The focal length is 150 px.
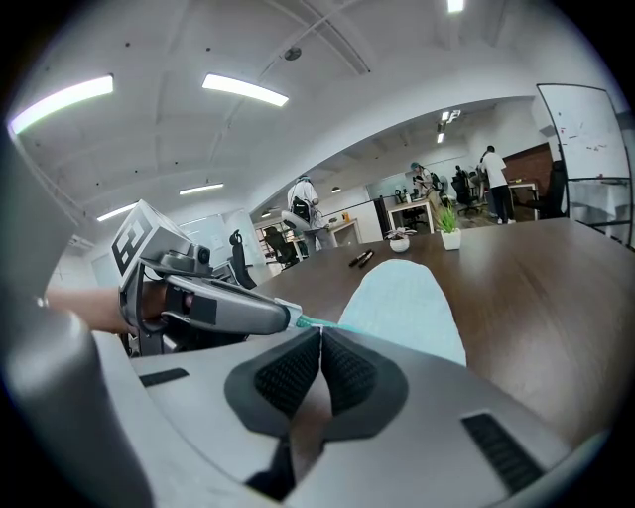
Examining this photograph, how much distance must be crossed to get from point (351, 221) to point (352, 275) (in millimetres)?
2435

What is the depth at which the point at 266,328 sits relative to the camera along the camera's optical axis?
0.10m

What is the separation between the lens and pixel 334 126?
2384mm

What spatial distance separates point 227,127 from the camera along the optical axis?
2.40 m

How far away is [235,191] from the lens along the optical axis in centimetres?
491.2

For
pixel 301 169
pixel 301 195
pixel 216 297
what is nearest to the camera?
pixel 216 297

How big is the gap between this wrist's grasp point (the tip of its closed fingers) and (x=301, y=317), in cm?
2.5

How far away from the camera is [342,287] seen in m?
0.37

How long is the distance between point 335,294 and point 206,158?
16.069ft

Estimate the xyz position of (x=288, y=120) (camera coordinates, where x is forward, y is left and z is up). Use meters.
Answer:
(2.831, 0.800, 3.209)

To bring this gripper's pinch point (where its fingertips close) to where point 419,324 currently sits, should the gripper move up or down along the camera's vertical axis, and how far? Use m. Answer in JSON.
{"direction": "down", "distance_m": 0.032}

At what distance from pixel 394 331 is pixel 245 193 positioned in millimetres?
5971

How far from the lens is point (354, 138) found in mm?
2299

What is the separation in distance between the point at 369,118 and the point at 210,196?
5151 millimetres

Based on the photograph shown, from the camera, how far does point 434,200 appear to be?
7.979 ft

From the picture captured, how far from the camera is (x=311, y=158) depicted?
296.1 cm

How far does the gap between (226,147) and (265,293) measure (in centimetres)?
447.5

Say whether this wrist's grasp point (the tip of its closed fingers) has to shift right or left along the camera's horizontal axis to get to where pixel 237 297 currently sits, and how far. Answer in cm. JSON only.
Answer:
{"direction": "left", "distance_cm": 5.8}

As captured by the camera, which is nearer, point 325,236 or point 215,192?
point 325,236

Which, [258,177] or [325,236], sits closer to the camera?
[325,236]

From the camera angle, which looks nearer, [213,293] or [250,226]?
[213,293]

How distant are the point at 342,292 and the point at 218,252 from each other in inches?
208.53

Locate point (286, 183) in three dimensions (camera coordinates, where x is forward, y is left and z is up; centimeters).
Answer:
(362.7, 92.2, 186.6)

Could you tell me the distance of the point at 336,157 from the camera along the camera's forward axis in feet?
9.26

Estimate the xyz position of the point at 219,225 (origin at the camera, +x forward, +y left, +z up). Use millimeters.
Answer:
(4479, 3463, 988)

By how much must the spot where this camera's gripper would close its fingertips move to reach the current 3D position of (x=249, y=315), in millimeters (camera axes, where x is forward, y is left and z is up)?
(-5, 47, 8)

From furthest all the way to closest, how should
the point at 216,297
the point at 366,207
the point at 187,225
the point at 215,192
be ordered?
1. the point at 215,192
2. the point at 187,225
3. the point at 366,207
4. the point at 216,297
